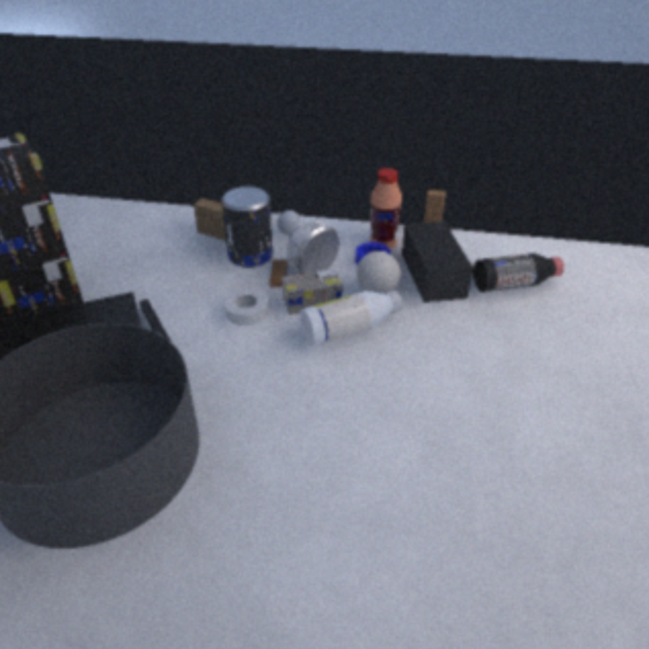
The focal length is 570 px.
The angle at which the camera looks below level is 40 degrees.
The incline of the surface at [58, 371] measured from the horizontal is 90 degrees.
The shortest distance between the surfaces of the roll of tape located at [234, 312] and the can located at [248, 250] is 3.0 inches.
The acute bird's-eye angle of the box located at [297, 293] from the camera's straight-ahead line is 75 degrees.
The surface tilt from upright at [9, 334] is 90 degrees.
